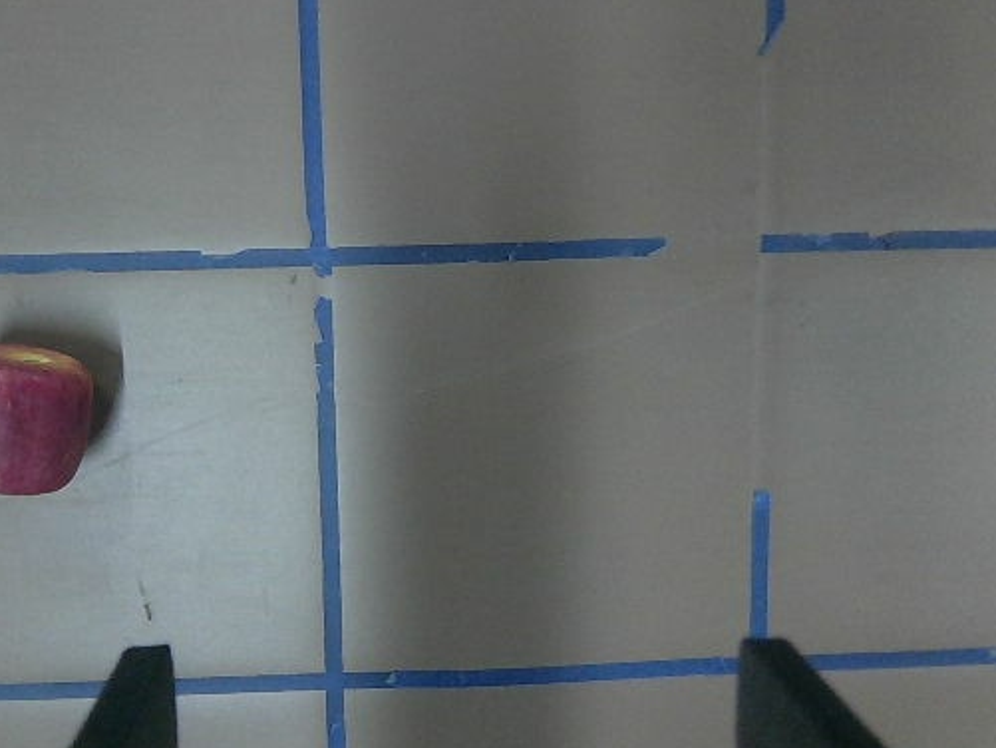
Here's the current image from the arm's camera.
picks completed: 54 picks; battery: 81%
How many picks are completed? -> 54 picks
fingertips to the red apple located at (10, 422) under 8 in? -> No
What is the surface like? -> It is a plain grey-brown surface marked into a grid with blue tape.
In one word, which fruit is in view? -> Apple
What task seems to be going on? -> A gripper seems to be getting ready to pick up an object from a taped surface.
